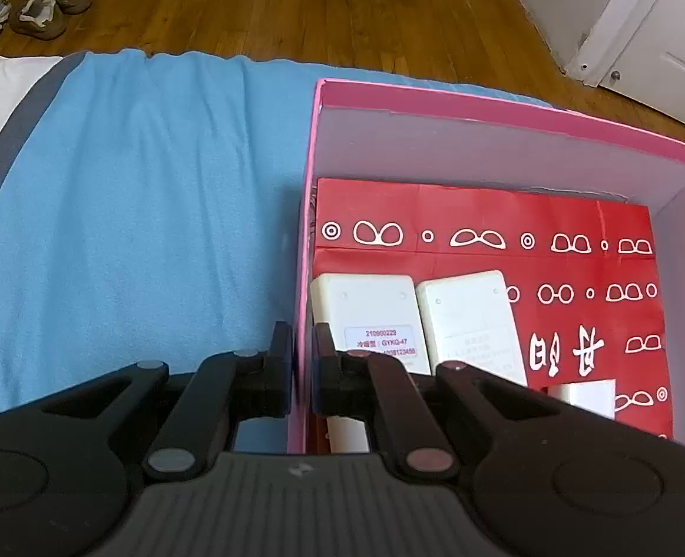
(1) nearer the camera? the spot at 150,251 or the spot at 347,0
Solution: spot at 150,251
(2) Is the spot at 33,349 or is the spot at 171,11 the farther one from the camera?
Solution: spot at 171,11
(3) Which one is deeper in the image, the spot at 112,111 or the spot at 191,333?
Solution: spot at 112,111
(4) From where this photo was taken, how far away is the spot at 53,190 in centimeters? Number only.
Solution: 24.0
(5) Determine the distance from the spot at 53,190 to the spot at 150,251. (in centimeters) Number only.
Solution: 8.7
